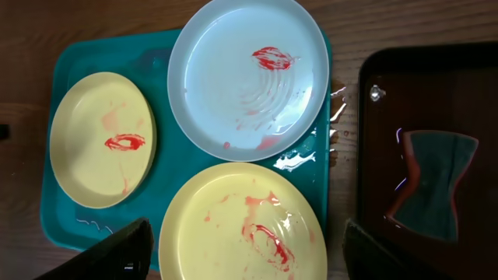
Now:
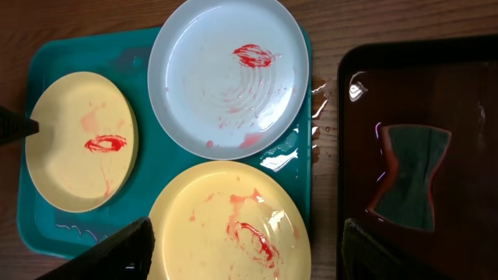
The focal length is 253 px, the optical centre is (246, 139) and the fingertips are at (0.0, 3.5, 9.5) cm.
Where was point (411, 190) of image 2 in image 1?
[433, 198]
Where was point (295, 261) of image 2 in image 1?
[310, 266]
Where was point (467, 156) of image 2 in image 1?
[495, 165]
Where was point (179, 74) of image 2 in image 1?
[198, 75]
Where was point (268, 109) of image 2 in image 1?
[286, 112]
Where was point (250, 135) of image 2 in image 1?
[267, 138]
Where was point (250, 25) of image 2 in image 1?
[270, 27]
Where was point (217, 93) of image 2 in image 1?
[235, 95]
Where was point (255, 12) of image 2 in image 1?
[275, 15]
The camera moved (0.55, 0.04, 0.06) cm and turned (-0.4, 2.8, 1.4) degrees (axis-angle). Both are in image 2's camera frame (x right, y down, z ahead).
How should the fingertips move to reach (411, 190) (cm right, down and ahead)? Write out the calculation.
Match in image 1: (433, 198)
Lens distortion: small
Corrected for the turn = (433, 198) rotated by (0.4, -2.8, -1.4) degrees = (416, 190)
Disparity in x = 416 − 411 = 5 px, too small to triangulate
Estimated depth ≈ 23.9 cm
Right of the camera = (x − centre x) × depth ÷ focal length = (411 − 246) × 23.9 ÷ 253 = 15.6 cm
Down from the camera = (y − centre y) × depth ÷ focal length = (190 − 139) × 23.9 ÷ 253 = 4.8 cm
From the fingertips = (right, down, depth) − fingertips = (15.6, 4.8, 23.9) − (0.0, 3.5, 9.5) = (15.6, 1.3, 14.4) cm
Would closing now pinch that exact spot? no
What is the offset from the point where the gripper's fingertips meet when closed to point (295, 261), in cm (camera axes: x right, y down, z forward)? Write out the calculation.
Match in image 1: (310, 266)
Lens distortion: small
Corrected for the turn = (310, 266) rotated by (0.4, -2.8, -1.4) degrees = (300, 261)
Disparity in x = 300 − 295 = 5 px, too small to triangulate
Estimated depth ≈ 25.0 cm
Right of the camera ≈ 4.8 cm
Down from the camera ≈ 12.2 cm
From the fingertips = (right, down, depth) − fingertips = (4.8, 12.2, 25.0) − (0.0, 3.5, 9.5) = (4.8, 8.7, 15.5) cm
Would closing now pinch that exact spot? no
